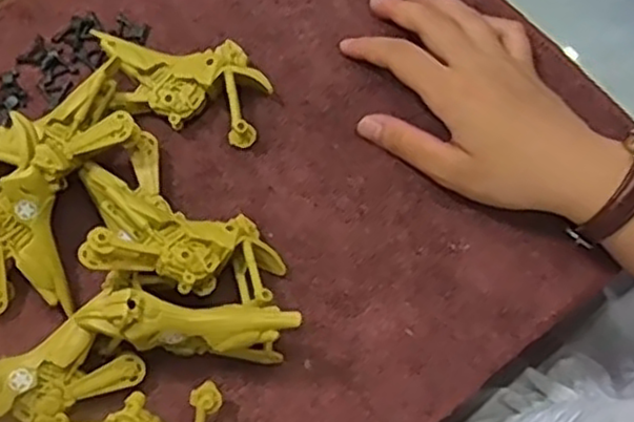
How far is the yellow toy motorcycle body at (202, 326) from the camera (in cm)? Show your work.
Edge pixels: (74, 314), (278, 340)
Real span ≈ 10.1 cm
Span in pixels = √((278 − 74)² + (340 − 314)²) = 206 px
Focal length ≈ 730 px
Depth = focal length × real span ÷ span in pixels = 730 × 10.1 ÷ 206 = 35.8 cm
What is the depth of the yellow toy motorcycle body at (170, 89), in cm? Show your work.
Edge pixels: (91, 34), (273, 87)
Real span ≈ 10.6 cm
Span in pixels = √((273 − 91)² + (87 − 34)²) = 190 px
Depth = focal length × real span ÷ span in pixels = 730 × 10.6 ÷ 190 = 40.7 cm
